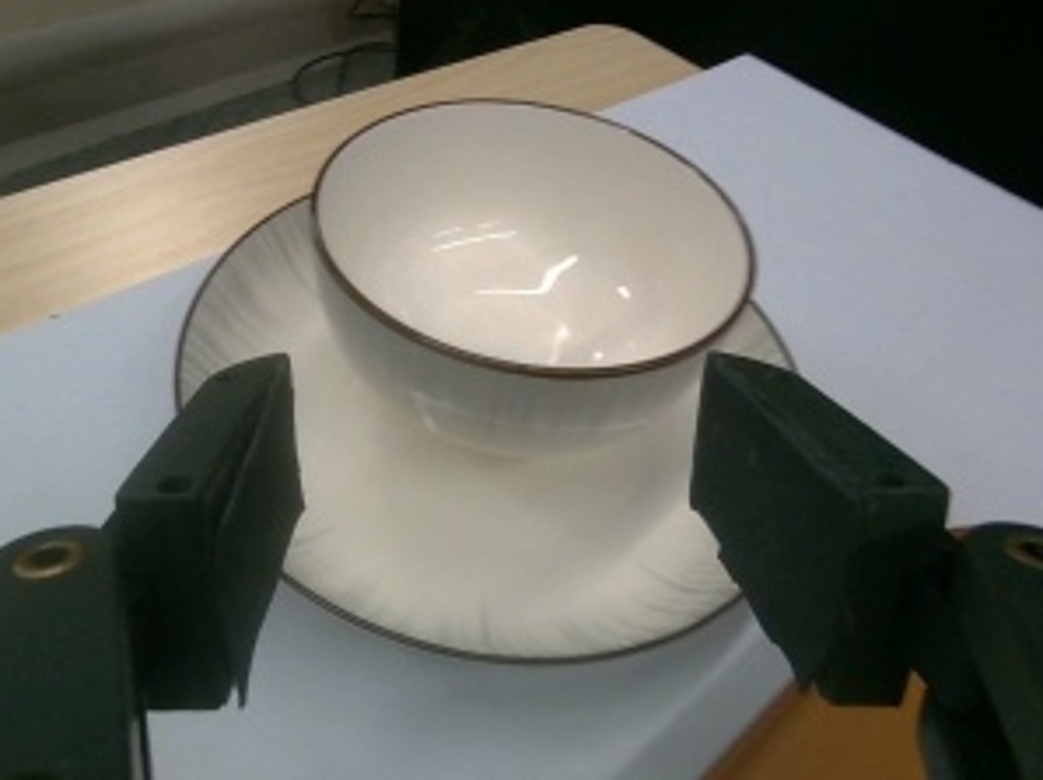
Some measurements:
- To grasp the bowl located at (x=533, y=250), what opening width is needed?
- 0.108 m
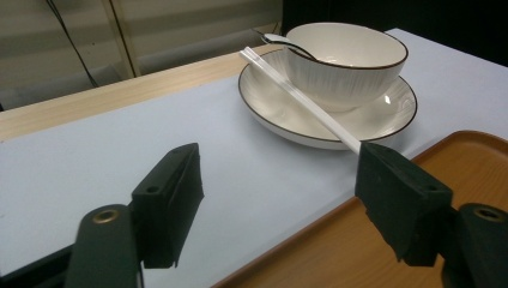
- To grasp the white bowl located at (x=361, y=55), what opening width is needed?
- 0.098 m
